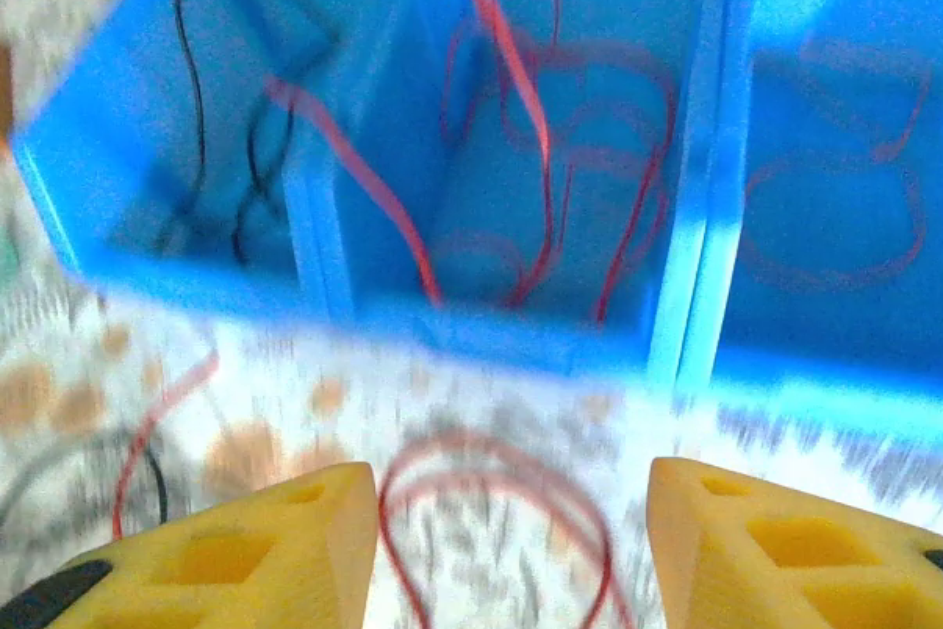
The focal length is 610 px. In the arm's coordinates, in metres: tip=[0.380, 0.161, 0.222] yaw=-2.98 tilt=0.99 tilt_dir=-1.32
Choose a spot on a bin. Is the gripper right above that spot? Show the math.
Bin: pixel (696, 196)
Spot straight below the gripper: (572, 576)
Offset right in the image ≈ 0.057 m
Offset up in the image ≈ 0.110 m
Image right, in the arm's axes = (cos(yaw), sin(yaw)) = (cos(-2.98), sin(-2.98)) = (-0.987, -0.161)
Image up, in the arm's axes = (-sin(yaw), cos(yaw)) = (0.161, -0.987)
Move = offset right × image right + offset up × image up = 0.057 × (-0.987, -0.161) + 0.110 × (0.161, -0.987) = (-0.039, -0.118) m
New position = tip + move = (0.380, 0.161) + (-0.039, -0.118) = (0.341, 0.043) m
Distance to move = √((-0.039)² + (-0.118)²) = 0.124 m
Lined up (within 0.02 m)? 0.124 ≥ 0.02, so no
